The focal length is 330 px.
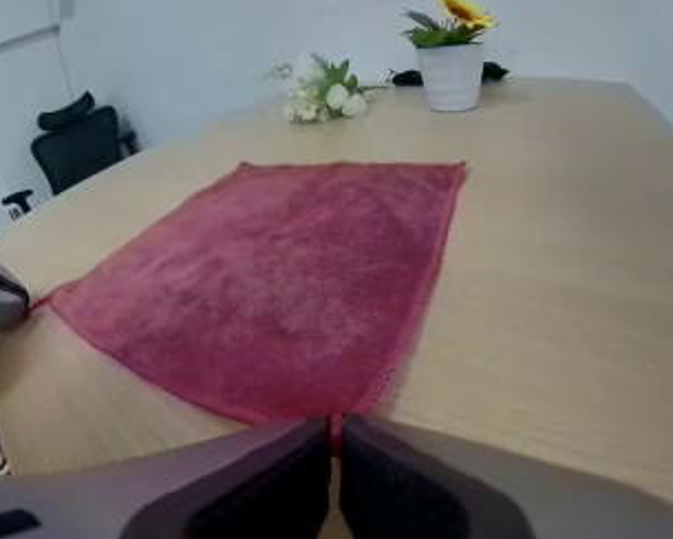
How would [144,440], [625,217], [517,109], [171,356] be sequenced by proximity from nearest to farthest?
[144,440] → [171,356] → [625,217] → [517,109]

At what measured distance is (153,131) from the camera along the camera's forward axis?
158.4cm

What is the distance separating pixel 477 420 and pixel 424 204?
0.564 ft

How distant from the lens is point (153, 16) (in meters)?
1.114

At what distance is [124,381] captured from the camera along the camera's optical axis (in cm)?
16.0

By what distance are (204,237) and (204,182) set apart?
0.561 ft

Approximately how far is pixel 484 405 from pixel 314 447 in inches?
2.69

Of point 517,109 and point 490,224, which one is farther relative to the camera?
point 517,109

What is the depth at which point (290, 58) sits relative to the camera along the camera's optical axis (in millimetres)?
964

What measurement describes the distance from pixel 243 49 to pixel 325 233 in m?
1.140

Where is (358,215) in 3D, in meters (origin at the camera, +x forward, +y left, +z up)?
(0.246, -0.016, 0.040)

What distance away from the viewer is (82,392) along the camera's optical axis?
156mm

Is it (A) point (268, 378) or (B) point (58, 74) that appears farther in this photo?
(B) point (58, 74)

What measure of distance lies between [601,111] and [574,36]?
35.1 centimetres

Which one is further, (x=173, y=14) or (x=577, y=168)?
(x=173, y=14)

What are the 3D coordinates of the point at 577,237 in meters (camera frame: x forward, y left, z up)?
(0.186, -0.154, 0.019)

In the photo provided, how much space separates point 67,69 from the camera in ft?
4.930

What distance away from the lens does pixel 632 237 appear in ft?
0.570

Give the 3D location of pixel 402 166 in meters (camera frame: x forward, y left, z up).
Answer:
(0.317, -0.065, 0.101)

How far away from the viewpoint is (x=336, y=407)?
0.446ft

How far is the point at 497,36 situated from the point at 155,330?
0.895 metres

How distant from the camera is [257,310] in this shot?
7.15 inches

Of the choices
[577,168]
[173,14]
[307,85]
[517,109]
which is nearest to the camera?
[577,168]
